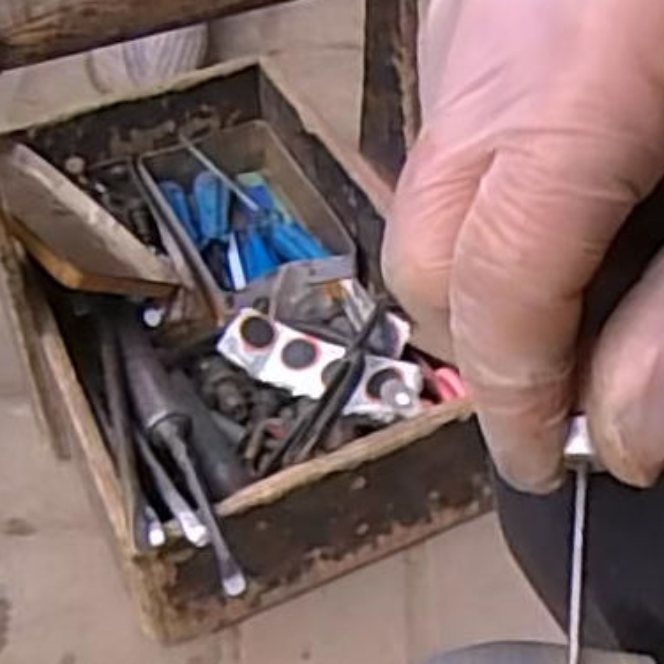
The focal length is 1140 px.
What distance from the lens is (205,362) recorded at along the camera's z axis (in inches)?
27.31

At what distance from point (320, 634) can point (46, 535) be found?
165 millimetres

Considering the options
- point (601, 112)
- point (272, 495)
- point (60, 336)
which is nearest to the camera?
point (601, 112)

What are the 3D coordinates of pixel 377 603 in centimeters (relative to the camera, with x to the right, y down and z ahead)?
(2.4, 14.4, 61.7)

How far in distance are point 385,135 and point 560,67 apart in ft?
1.607

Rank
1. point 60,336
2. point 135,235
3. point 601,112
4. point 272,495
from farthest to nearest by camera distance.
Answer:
point 135,235 > point 60,336 > point 272,495 > point 601,112

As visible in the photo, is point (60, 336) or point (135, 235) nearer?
point (60, 336)

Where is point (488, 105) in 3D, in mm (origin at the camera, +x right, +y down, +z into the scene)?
(25, -36, 180)

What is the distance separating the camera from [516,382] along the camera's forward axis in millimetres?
184

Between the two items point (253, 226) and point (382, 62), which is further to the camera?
point (253, 226)

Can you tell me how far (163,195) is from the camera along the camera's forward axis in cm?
79.1

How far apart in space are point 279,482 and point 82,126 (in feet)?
1.094

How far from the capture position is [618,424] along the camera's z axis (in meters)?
0.181

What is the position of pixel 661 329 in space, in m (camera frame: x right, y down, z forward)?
(0.052, 0.000, 0.181)

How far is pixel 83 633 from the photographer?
1.981ft

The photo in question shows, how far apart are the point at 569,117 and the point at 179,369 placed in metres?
0.512

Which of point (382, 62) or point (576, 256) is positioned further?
point (382, 62)

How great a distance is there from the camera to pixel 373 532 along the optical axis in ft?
1.990

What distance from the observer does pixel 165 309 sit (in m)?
0.686

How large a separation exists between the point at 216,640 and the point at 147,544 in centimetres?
10.3

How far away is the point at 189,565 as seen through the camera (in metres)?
0.553

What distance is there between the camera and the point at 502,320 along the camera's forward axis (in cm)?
18.0

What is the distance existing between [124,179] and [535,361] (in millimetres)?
649
